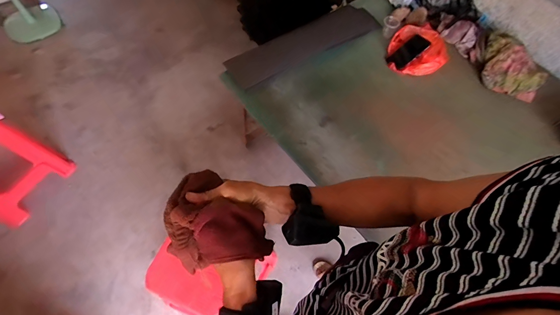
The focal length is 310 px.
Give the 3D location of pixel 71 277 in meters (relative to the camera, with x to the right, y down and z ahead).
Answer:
(-0.870, 0.500, 1.282)

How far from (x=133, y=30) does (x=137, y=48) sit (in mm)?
103

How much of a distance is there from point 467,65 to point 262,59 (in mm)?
772

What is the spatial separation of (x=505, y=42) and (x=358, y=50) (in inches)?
22.40

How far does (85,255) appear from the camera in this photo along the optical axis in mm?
1320

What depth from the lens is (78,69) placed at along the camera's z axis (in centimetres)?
167.6

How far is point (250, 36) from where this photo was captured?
175.5 centimetres

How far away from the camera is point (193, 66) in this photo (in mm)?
1632

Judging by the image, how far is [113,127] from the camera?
162.9 centimetres

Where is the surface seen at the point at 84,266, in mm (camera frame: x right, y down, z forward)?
(-831, 462, 1303)

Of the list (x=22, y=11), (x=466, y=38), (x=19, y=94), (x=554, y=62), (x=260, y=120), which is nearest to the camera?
(x=260, y=120)

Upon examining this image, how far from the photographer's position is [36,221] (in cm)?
134.8

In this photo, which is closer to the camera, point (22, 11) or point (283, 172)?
point (283, 172)

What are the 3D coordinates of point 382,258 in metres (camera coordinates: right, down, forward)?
(0.116, 0.114, 0.347)

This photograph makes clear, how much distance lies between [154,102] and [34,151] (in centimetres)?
56.3

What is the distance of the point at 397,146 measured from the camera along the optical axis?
1065 mm

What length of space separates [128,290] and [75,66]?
123.0cm

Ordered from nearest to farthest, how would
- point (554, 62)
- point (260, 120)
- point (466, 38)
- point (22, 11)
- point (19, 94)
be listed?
point (260, 120)
point (466, 38)
point (554, 62)
point (19, 94)
point (22, 11)

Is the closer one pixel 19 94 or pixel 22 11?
pixel 19 94

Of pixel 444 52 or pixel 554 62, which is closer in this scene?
pixel 444 52

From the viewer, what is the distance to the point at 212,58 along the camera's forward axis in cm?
165.8

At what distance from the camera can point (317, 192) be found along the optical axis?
424 mm

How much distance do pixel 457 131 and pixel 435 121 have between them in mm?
81
